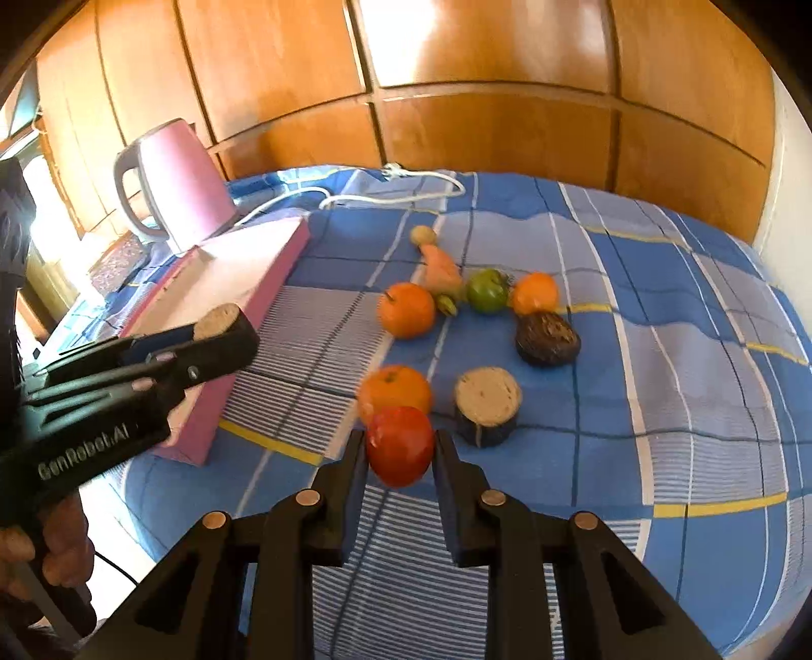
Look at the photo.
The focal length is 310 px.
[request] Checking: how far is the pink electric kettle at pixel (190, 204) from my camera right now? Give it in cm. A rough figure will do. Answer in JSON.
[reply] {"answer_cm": 38}
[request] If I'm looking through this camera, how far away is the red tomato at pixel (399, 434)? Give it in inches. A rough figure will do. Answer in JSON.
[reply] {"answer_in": 4}
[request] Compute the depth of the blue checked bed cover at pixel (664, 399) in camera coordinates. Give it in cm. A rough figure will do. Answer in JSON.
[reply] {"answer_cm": 14}
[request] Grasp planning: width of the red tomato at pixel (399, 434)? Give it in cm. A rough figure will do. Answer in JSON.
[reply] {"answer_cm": 2}
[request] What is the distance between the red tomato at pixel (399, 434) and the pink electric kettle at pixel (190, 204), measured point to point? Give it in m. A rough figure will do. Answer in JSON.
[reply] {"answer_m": 0.50}
